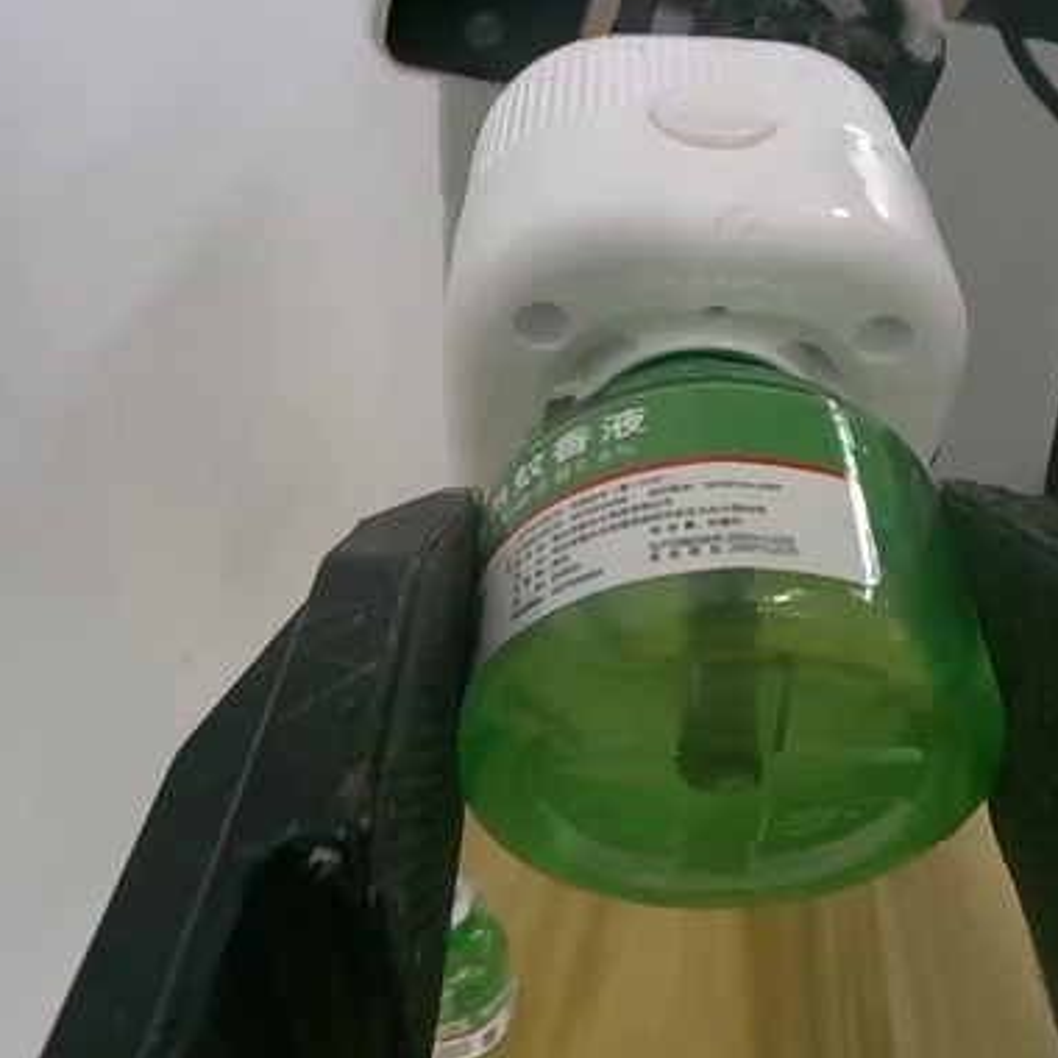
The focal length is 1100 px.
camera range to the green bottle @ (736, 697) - 7.7 cm.
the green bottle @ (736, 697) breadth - 3.7 cm.
